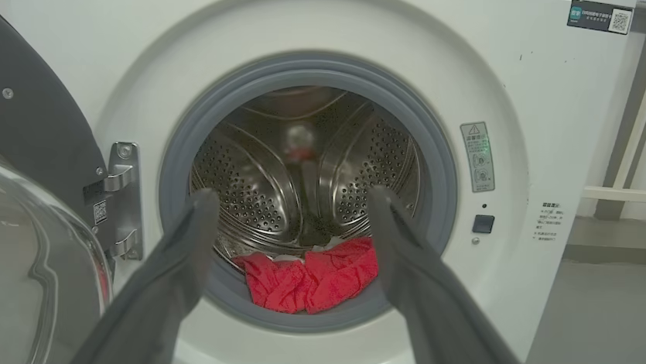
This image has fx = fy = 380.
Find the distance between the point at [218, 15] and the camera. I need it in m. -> 0.353 metres.
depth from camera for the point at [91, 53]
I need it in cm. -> 33.9 centimetres.
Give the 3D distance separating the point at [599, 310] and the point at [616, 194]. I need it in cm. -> 60.7 centimetres.
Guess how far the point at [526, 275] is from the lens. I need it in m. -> 0.465 metres.
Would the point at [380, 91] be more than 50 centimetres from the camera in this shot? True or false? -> False.
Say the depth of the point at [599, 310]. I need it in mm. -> 1176 millimetres.
